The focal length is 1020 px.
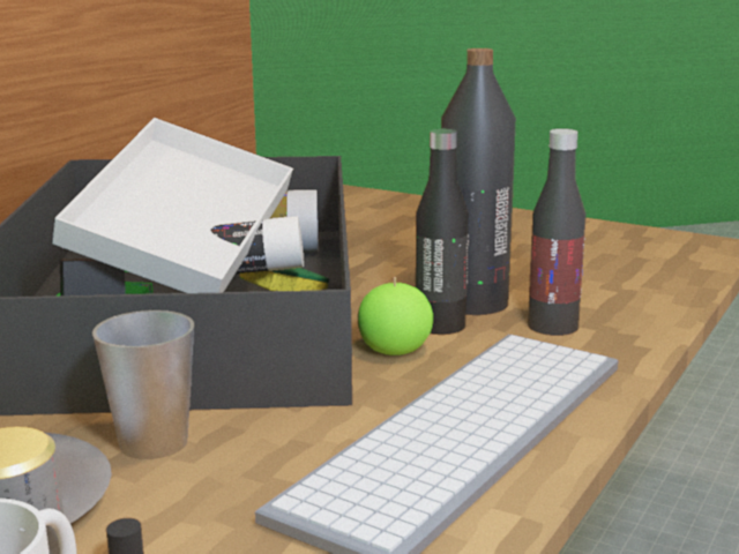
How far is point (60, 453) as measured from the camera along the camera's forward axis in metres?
0.893

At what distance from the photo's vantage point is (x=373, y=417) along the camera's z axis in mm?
975

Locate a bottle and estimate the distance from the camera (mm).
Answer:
(484,179), 1172 mm

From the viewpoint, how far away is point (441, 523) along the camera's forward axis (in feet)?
2.561

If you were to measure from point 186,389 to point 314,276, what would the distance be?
0.377 metres

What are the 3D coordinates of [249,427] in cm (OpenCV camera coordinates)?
(-11.2, 14.2, 95.7)

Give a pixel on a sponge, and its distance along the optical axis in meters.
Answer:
[288,279], 1.220 meters

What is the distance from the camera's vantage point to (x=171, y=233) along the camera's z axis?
1.147m

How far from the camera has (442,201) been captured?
1.124 meters

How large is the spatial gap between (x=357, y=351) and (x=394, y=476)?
0.993ft

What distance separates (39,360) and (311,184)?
64.6cm

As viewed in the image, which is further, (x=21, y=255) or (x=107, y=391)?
(x=21, y=255)

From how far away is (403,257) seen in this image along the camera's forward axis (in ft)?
4.731

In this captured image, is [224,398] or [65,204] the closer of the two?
[224,398]

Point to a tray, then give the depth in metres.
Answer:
[172, 208], 1.187 metres

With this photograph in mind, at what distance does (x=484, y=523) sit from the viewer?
0.799m

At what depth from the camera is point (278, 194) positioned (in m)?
1.237

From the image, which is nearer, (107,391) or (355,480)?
(355,480)

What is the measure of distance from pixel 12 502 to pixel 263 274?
609mm

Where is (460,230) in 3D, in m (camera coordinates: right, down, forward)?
(0.101, -0.052, 1.134)

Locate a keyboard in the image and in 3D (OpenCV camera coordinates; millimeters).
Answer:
(438, 451), at (59, 151, 874)
